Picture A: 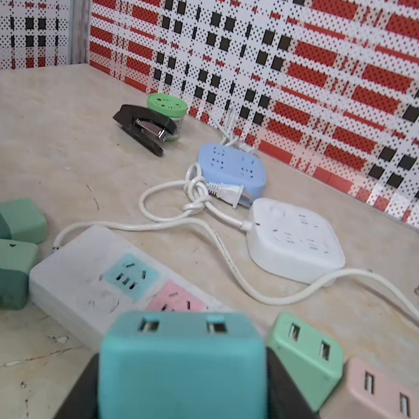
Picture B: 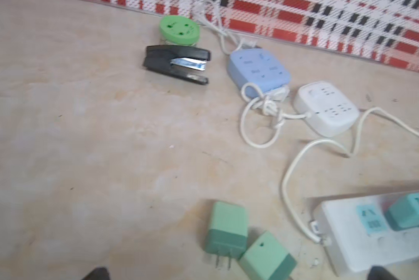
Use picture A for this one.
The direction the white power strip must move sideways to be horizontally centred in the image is right.
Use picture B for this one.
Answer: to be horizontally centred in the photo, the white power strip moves left.
